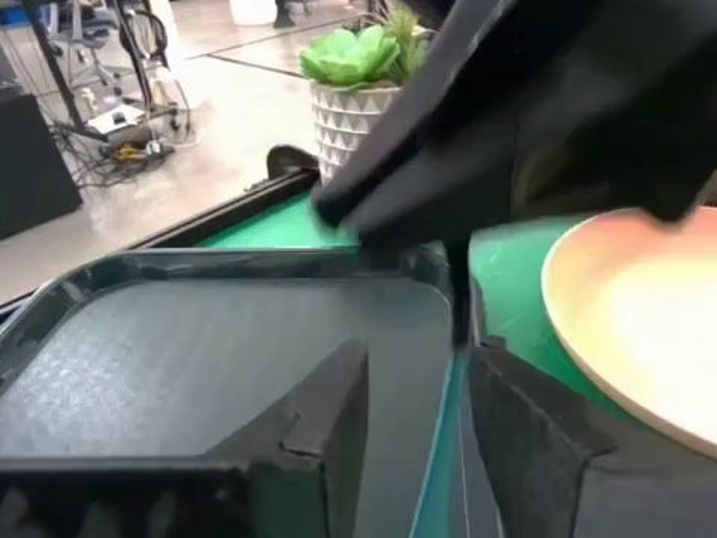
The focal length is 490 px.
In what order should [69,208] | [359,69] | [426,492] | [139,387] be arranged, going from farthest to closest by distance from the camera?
[69,208], [359,69], [139,387], [426,492]

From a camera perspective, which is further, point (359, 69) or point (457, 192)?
point (359, 69)

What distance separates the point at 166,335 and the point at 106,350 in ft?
0.148

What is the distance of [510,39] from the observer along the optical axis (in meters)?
0.101

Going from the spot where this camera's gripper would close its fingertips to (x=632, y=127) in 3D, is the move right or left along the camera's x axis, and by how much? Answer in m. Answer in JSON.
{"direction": "right", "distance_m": 0.039}

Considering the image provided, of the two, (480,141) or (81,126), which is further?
(81,126)

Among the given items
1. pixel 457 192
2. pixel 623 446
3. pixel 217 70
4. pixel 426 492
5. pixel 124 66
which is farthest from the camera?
pixel 217 70

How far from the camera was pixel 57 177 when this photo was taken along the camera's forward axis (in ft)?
8.284

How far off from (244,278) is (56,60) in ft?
11.721

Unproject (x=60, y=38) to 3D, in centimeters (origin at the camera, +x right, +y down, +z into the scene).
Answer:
(-204.9, -158.7, 337.9)

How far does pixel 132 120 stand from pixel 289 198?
318.1 centimetres

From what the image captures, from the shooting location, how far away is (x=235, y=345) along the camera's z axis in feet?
1.214

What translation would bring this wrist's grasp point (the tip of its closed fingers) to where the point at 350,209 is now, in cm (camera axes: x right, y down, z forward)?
(-1.6, -3.3, 0.0)

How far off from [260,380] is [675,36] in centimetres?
30.7

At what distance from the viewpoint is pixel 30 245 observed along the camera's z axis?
2.374 m

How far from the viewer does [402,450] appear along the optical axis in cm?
28.5

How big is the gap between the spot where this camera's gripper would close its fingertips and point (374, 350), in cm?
24.5

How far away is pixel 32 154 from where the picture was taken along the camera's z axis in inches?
94.68

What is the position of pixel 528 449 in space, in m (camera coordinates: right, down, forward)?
(0.026, 0.027, 0.072)

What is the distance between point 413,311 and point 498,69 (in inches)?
11.27

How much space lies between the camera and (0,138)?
2.288 m

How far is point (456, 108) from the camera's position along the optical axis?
0.107 metres

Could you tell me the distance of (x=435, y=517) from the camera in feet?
0.822

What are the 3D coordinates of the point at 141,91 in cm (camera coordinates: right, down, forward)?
(-150.7, -122.8, 340.1)

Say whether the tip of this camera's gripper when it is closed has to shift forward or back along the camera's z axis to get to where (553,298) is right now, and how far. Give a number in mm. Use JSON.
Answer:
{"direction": "forward", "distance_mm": 222}

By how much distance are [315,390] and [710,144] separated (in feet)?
0.297

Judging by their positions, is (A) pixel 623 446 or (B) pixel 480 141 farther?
(B) pixel 480 141
